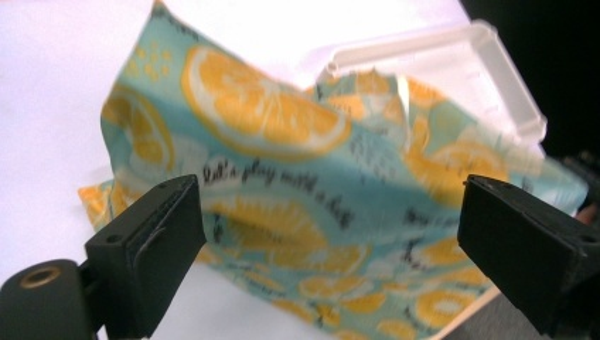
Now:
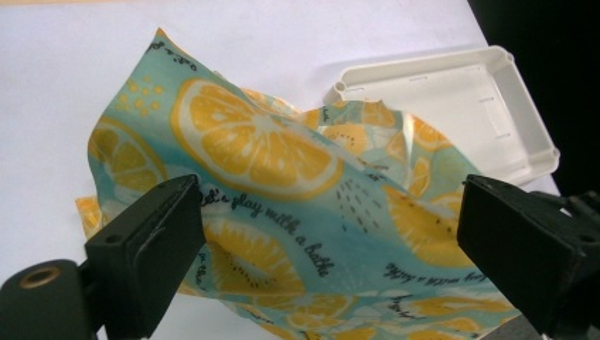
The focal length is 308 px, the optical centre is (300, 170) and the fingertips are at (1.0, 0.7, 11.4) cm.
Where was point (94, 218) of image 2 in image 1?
[98, 206]
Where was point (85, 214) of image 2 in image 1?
[89, 202]
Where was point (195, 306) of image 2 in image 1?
[205, 288]
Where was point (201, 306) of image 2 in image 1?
[211, 287]
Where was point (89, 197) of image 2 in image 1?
[92, 186]
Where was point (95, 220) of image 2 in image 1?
[100, 207]
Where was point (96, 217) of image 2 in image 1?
[101, 204]
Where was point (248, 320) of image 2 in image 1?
[259, 298]
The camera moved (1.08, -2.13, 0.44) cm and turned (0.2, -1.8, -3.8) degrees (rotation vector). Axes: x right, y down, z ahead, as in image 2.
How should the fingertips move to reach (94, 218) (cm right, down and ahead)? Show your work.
Match in image 1: (98, 206)
Lens distortion: small
Without the rotation = (98, 206) rotated by (-0.2, 1.8, 3.8) degrees = (110, 193)
Shift in y = 193 − 218 = -25 px
Pixels from centre = 193 − 170 = 23 px
Depth = (focal length × move down − pixels from centre × move ahead) ÷ shift = (308 × (-2.13) − 23 × 0.44) ÷ (-25) = (-656.04 − 10.12) ÷ (-25) = -666.16 ÷ (-25) = 26.6 cm
Right of the camera ≈ -18.0 cm
Down from the camera ≈ 4.2 cm
Offset = (right, down, depth) − fingertips = (-18.0, 4.2, 26.6) − (1.0, 0.7, 11.4) = (-19.0, 3.5, 15.2) cm
Is that point where the fingertips would close? no
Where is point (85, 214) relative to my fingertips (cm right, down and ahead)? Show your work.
Match in image 1: (89, 202)
Lens distortion: small
Without the rotation = (89, 202) rotated by (-0.2, 1.8, 3.8) degrees = (101, 189)
Shift in y = 189 − 214 = -25 px
Pixels from centre = 189 − 170 = 19 px
Depth = (focal length × move down − pixels from centre × move ahead) ÷ shift = (308 × (-2.13) − 19 × 0.44) ÷ (-25) = (-656.04 − 8.36) ÷ (-25) = -664.4 ÷ (-25) = 26.6 cm
Right of the camera ≈ -18.7 cm
Down from the camera ≈ 3.9 cm
Offset = (right, down, depth) − fingertips = (-18.7, 3.9, 26.6) − (1.0, 0.7, 11.4) = (-19.7, 3.2, 15.2) cm
Is that point where the fingertips would close? no
